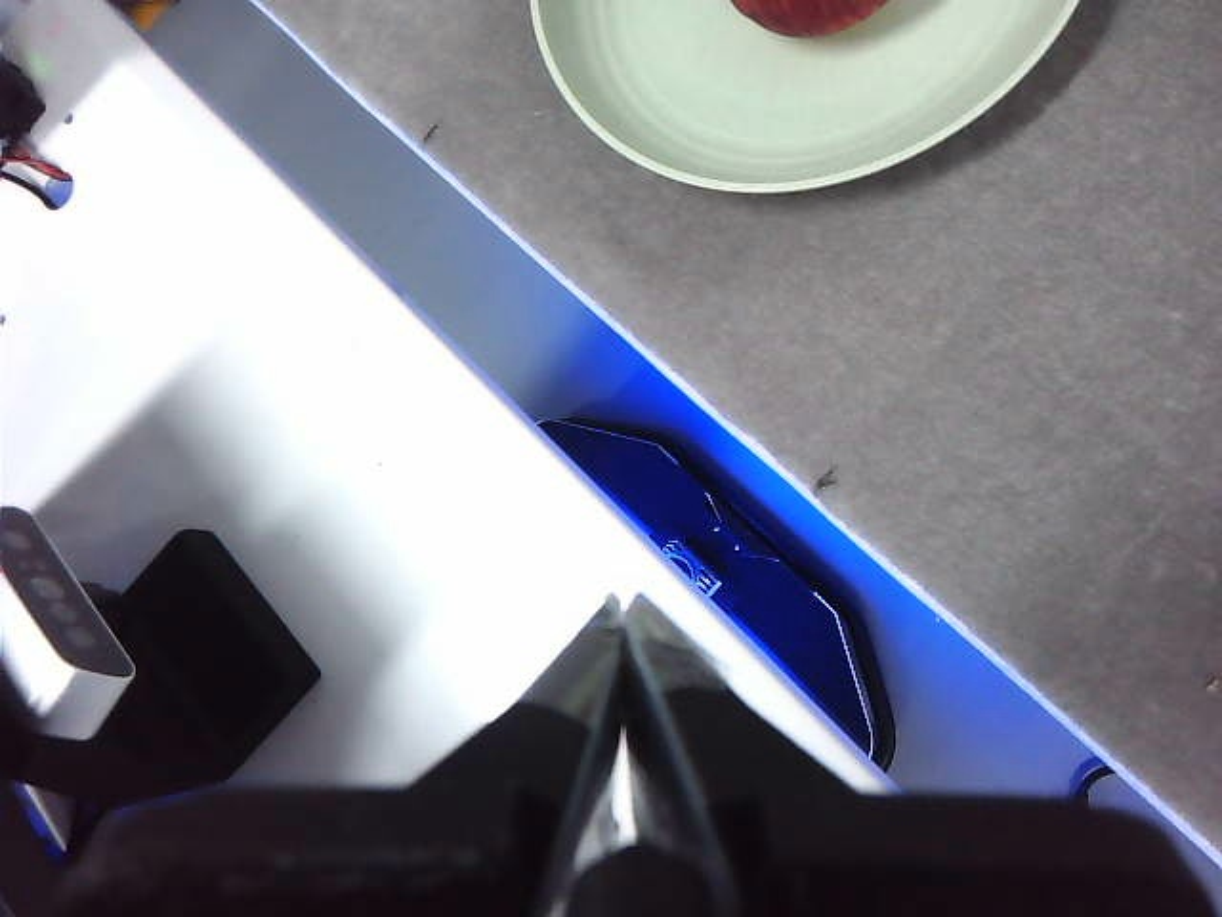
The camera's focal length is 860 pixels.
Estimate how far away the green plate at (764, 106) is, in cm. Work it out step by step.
Real size: about 15.4 cm
Edges: (562, 97), (1003, 97)
Apparent size = 1003 - 562 = 441 px
Depth = focal length * real size / apparent size = 860 * 15.4 / 441 = 30.0 cm
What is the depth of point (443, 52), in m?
0.367
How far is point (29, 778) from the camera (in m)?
0.317
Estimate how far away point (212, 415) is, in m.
0.385
